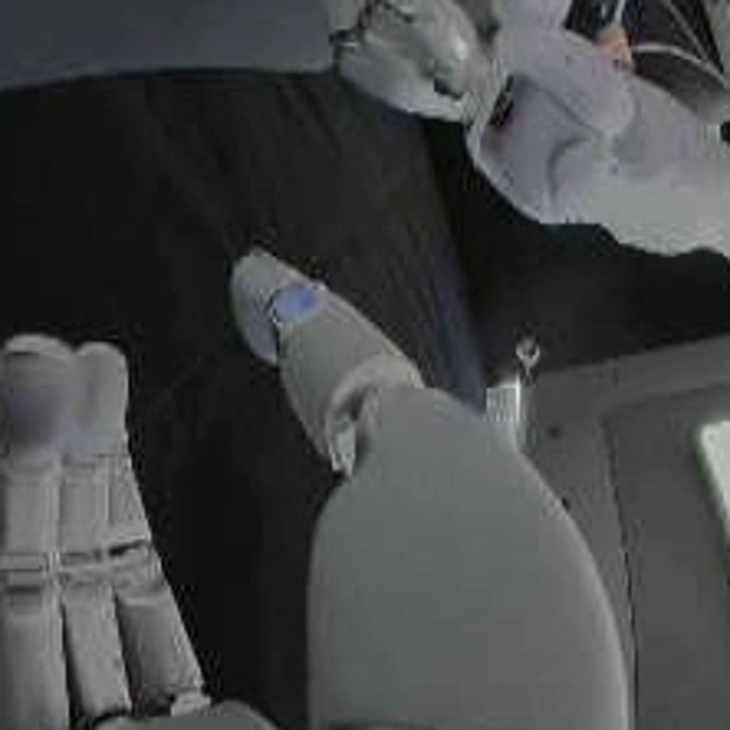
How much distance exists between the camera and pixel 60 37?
240 mm

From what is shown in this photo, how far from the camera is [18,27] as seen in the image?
196 mm

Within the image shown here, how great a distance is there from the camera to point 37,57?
0.239m

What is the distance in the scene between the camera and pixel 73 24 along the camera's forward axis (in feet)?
0.784
